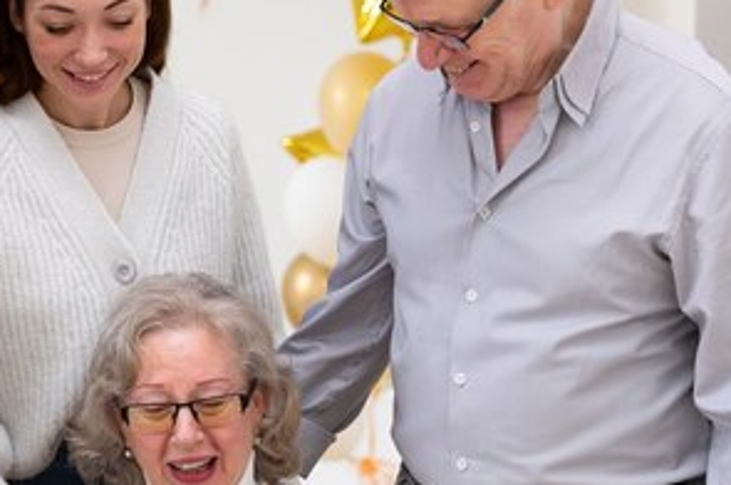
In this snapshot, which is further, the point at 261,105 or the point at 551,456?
the point at 261,105

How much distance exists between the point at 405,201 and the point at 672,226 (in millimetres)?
337

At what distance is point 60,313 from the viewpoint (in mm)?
2347

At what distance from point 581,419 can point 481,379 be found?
0.37 feet

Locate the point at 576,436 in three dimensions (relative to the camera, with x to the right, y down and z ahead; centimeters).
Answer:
(22, 20, 213)

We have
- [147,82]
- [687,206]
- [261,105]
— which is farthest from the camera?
[261,105]

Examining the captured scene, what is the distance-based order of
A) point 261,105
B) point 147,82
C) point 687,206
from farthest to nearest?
point 261,105, point 147,82, point 687,206

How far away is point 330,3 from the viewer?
5842mm

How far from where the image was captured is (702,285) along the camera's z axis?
204 centimetres

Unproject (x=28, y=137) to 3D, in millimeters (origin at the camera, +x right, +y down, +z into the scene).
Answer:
(-400, -125, 2367)

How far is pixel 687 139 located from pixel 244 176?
2.23ft

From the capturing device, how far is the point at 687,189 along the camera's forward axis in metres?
2.06

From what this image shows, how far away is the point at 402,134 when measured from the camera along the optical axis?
2.29 m

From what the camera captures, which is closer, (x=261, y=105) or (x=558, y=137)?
(x=558, y=137)

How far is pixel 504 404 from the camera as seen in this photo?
2143 mm

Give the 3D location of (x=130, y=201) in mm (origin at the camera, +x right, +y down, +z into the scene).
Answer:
(-283, -49, 2406)

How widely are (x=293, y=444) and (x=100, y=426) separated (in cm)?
23

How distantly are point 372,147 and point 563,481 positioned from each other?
464 millimetres

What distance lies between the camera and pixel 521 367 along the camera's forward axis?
84.1 inches

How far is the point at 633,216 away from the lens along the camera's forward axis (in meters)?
2.07

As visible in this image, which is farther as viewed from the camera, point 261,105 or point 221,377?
point 261,105

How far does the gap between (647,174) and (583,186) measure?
73 mm

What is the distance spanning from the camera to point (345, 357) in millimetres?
2466
